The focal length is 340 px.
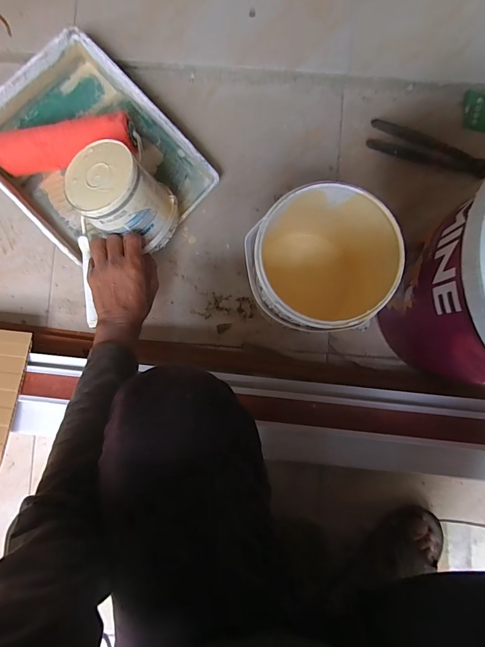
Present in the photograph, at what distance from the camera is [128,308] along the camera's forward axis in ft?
1.51

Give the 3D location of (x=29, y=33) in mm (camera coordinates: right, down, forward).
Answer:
(-379, -513, 617)

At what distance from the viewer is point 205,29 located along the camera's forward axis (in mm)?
635

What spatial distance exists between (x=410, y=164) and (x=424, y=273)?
29.1 centimetres

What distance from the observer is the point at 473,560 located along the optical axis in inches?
22.91

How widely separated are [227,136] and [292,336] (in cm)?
37.5

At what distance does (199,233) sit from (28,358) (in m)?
0.35

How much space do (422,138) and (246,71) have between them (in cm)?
33.3

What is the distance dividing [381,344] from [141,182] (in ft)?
1.50

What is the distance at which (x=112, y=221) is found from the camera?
0.46 metres

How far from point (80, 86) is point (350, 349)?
2.209ft

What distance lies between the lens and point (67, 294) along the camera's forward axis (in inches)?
23.47

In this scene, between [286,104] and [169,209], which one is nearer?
[169,209]

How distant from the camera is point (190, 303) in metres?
0.60

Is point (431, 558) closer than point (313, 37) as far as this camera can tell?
Yes

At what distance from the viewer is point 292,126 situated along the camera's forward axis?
25.01 inches

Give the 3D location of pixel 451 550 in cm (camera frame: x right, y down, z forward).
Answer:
(35.3, 38.4, 58.1)

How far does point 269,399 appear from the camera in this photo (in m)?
0.54

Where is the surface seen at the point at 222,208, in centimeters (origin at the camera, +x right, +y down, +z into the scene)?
(-3.6, -20.3, 61.6)

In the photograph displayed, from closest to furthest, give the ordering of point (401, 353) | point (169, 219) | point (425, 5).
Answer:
point (169, 219) < point (401, 353) < point (425, 5)

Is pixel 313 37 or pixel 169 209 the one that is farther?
pixel 313 37

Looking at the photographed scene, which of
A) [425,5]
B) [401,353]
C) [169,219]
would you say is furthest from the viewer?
[425,5]

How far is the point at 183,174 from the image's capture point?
59.5 cm
